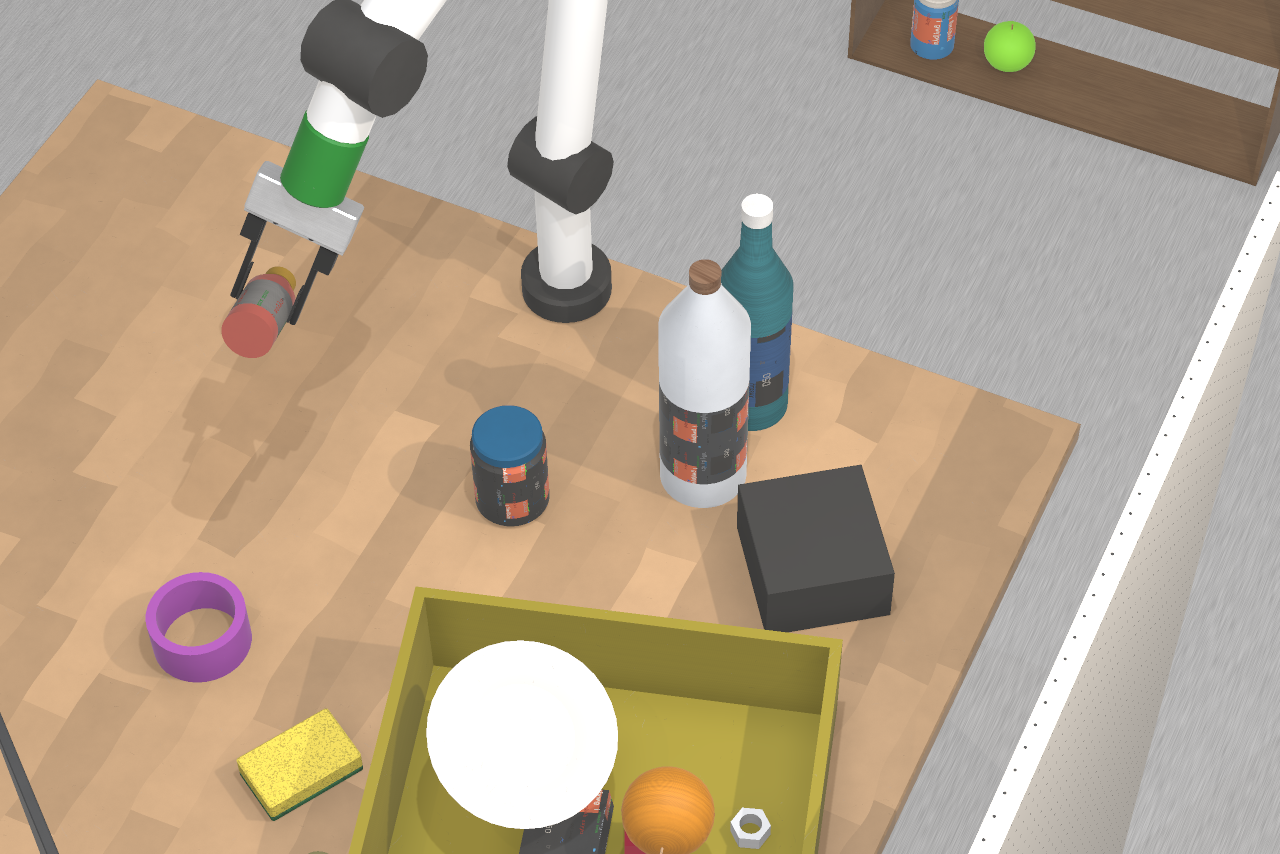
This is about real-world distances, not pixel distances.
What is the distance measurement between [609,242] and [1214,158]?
3.112 feet

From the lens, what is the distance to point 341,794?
2539 mm

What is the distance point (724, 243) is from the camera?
13.545 ft

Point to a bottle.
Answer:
(703, 391)

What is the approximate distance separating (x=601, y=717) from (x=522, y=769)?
8.6cm

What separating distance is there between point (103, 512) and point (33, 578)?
10.0cm

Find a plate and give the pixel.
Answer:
(522, 734)

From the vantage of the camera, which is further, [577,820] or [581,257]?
[581,257]

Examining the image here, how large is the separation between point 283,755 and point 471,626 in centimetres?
21.1

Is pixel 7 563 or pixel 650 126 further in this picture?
pixel 650 126

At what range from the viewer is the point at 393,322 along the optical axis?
2.891 metres

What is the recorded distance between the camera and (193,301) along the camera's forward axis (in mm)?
2912

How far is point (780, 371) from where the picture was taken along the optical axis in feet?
8.980

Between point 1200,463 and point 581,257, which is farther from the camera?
point 581,257

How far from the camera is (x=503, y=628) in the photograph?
8.369ft

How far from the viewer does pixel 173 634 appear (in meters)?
2.651

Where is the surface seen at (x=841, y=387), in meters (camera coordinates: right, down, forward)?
(0.209, -0.041, 2.829)

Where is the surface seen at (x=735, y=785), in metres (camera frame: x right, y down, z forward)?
(0.089, 0.334, 2.537)

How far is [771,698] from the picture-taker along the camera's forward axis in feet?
8.444
